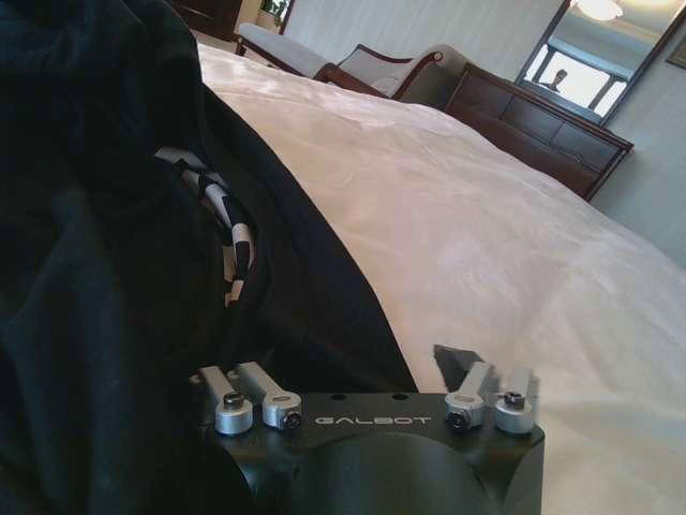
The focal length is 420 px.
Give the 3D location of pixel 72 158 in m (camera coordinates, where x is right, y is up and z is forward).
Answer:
(-0.139, 0.054, 0.218)

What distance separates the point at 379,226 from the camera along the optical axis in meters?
0.370

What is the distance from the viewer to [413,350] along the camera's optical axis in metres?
0.253

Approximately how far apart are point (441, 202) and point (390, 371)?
1.078 feet

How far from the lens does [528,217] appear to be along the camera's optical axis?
0.642 metres

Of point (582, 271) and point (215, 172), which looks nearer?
point (215, 172)

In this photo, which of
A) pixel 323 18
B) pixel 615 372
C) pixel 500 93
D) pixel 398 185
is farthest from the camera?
pixel 323 18

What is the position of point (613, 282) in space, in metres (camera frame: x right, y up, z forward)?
(0.350, -0.028, 0.529)

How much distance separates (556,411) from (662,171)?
3.199 meters

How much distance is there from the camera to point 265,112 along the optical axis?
0.471 m

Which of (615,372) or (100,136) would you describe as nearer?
(100,136)

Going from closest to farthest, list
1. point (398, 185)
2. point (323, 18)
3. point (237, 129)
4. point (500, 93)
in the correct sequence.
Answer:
point (237, 129) → point (398, 185) → point (500, 93) → point (323, 18)

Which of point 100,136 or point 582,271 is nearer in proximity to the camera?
point 100,136

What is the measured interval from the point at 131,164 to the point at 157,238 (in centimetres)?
5.1

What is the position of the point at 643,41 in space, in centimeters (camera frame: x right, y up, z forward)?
(191.1, 137.0, 260.4)

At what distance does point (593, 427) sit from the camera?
10.27 inches

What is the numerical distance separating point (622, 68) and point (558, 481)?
10.887ft

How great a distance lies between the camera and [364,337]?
224mm

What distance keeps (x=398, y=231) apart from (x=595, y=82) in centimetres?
314.7

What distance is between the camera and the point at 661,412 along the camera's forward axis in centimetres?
32.1

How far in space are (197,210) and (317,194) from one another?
0.482 feet

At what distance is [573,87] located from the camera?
285.7 cm

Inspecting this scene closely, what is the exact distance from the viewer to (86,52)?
20.6 cm
